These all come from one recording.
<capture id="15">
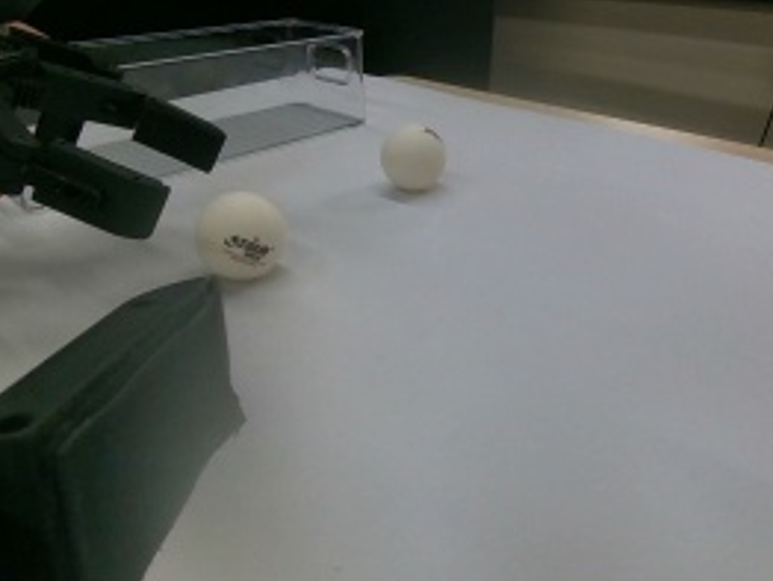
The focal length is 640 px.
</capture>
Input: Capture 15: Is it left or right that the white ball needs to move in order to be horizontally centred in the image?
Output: right
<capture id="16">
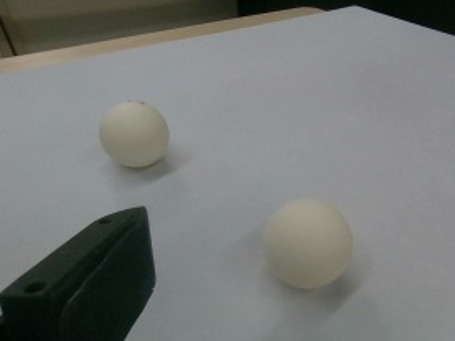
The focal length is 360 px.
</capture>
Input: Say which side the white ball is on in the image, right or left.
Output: left
